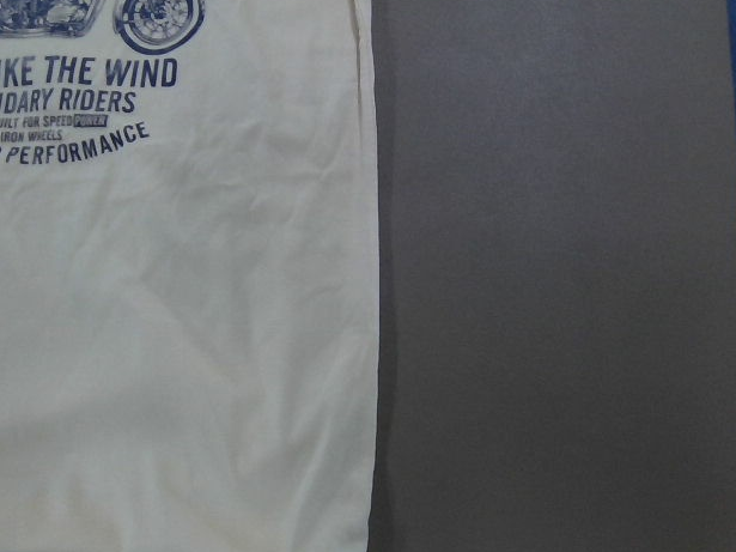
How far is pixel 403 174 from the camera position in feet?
0.93

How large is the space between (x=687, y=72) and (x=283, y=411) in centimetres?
26.5

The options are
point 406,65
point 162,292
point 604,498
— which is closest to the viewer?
point 604,498

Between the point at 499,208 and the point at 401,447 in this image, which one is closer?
the point at 401,447

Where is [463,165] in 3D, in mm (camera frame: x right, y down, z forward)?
(49, -56, 282)

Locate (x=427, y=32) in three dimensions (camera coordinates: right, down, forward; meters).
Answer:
(0.032, -0.131, 0.298)

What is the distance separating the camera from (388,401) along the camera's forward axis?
260 mm

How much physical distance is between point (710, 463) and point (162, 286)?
267 mm

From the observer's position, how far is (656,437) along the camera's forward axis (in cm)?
24.9

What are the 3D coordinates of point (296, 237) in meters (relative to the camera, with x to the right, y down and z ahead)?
(-0.036, -0.019, 0.280)

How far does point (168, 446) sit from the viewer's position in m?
0.26

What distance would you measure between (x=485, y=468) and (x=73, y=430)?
0.19m

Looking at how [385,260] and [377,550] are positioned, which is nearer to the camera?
[377,550]

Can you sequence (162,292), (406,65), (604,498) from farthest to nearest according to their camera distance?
(406,65) → (162,292) → (604,498)

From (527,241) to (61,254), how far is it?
234 mm

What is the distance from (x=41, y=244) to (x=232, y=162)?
0.11 m

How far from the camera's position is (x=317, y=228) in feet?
0.92

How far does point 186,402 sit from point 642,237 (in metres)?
0.23

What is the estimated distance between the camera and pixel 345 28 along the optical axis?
303 mm

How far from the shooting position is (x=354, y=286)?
272mm

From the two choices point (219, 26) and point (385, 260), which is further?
point (219, 26)

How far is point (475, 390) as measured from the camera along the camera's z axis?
258 millimetres

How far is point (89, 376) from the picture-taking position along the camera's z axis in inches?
10.47
